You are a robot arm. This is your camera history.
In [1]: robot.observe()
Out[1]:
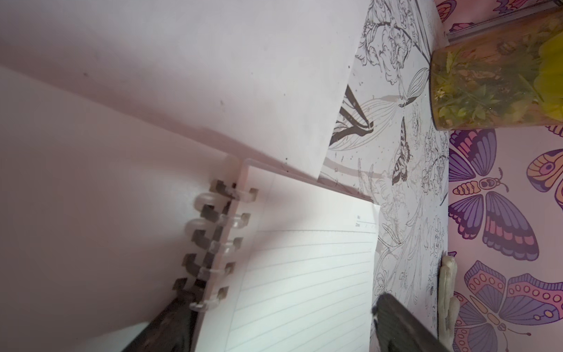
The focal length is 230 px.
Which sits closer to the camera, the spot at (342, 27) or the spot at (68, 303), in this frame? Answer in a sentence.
Of the spot at (342, 27) and the spot at (68, 303), the camera is closer to the spot at (68, 303).
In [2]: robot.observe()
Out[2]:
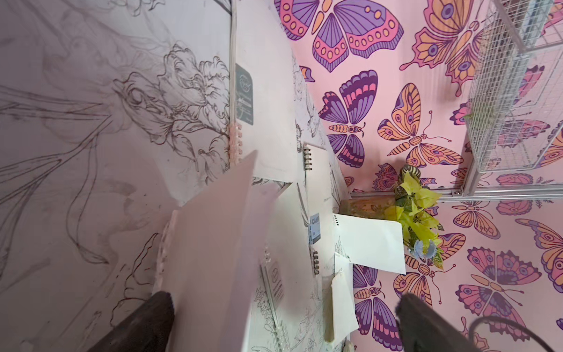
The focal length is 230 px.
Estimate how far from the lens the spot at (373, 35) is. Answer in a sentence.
The range from the camera to the spot at (373, 35) is 45.8 cm.
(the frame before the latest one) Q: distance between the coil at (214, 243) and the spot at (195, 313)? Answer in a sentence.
Between the coil at (214, 243) and the spot at (195, 313), the distance is 2.7 cm.
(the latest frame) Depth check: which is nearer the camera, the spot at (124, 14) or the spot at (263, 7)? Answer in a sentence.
Comparing the spot at (124, 14) and the spot at (263, 7), the smaller distance from the camera belongs to the spot at (124, 14).
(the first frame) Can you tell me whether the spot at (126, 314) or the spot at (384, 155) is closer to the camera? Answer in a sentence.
Measured from the camera, the closer of the spot at (126, 314) and the spot at (384, 155) is the spot at (126, 314).
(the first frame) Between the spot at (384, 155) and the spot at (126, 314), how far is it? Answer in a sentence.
The 3D distance between the spot at (126, 314) and the spot at (384, 155) comes to 24.5 cm.
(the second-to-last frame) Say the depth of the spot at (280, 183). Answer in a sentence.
The estimated depth of the spot at (280, 183) from the camera is 12.0 cm.
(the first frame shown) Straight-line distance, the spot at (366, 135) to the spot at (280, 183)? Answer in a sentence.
A straight line from the spot at (366, 135) to the spot at (280, 183) would be 13.4 cm long.
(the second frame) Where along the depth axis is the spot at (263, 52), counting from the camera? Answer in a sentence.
The distance between the lens and the spot at (263, 52) is 35.7 cm.
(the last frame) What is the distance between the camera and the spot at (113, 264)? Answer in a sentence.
The spot at (113, 264) sits 15.9 cm from the camera.
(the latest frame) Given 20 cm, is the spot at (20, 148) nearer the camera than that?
Yep.
